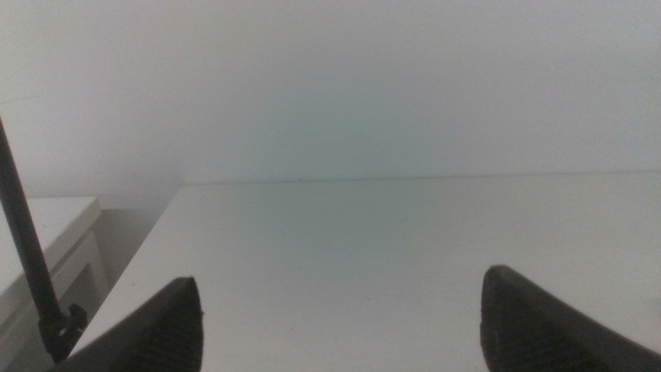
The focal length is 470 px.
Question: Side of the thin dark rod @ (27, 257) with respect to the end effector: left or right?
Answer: Left

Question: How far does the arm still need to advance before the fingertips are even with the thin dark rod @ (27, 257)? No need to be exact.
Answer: 29 centimeters

